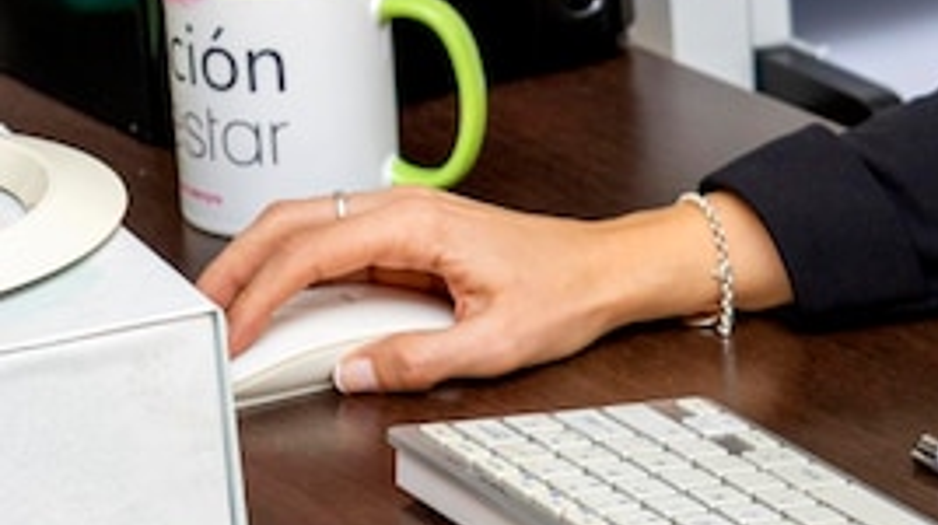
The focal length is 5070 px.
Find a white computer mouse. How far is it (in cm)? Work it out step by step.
Location: (327, 337)
Edge pixels: (229, 383), (442, 295)
Size in the image = √((442 - 229)² + (383 - 295)²) = 230 px
Real size ≈ 8.2 cm
Distance from the camera = focal length · real size / size in the image = 5070 · 8.2 / 230 = 180.8 cm
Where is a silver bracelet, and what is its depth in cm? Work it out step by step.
Location: (719, 271)
Edge pixels: (701, 194), (729, 337)
Size in the image = √((729 - 701)² + (337 - 194)²) = 146 px
Real size ≈ 5.4 cm
Distance from the camera = focal length · real size / size in the image = 5070 · 5.4 / 146 = 187.5 cm
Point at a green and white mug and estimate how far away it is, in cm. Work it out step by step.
Location: (299, 75)
Edge pixels: (166, 54), (484, 99)
Size in the image = √((484 - 166)² + (99 - 54)²) = 321 px
Real size ≈ 12.1 cm
Distance from the camera = focal length · real size / size in the image = 5070 · 12.1 / 321 = 191.1 cm
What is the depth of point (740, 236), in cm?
187.3
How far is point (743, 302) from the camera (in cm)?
187.2
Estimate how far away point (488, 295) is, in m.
1.822
